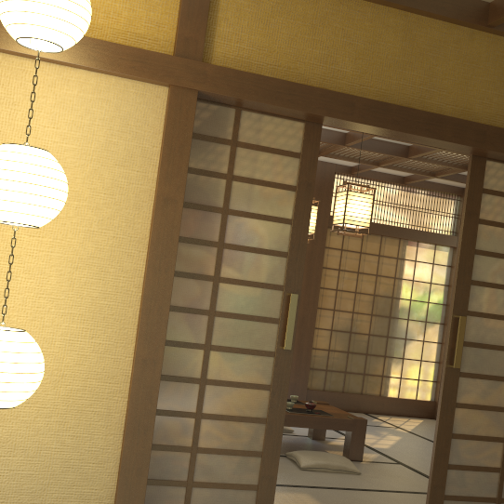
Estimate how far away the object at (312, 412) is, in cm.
697.2
